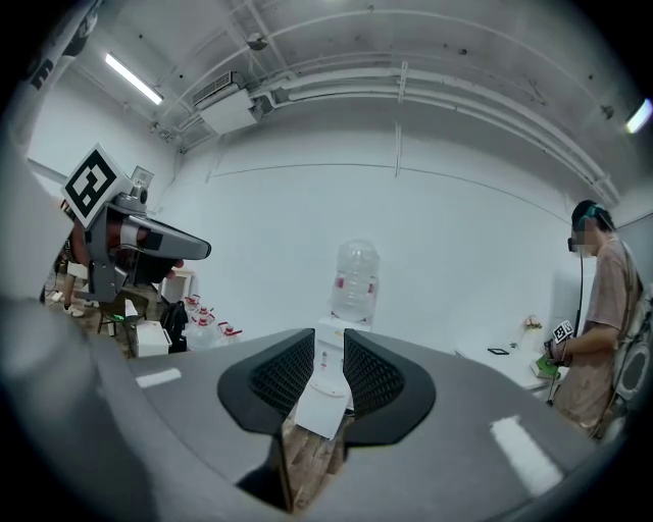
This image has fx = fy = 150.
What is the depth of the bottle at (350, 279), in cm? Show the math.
Real size ≈ 23.7 cm
Opposite edges: (336, 278), (376, 283)
Size in the image = √((376 − 336)² + (283 − 278)²) = 40 px
Distance = focal length × real size / size in the image = 150 × 23.7 / 40 = 88.9 cm
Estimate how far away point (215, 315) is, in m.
1.33
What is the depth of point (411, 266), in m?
0.99
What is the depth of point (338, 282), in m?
0.87
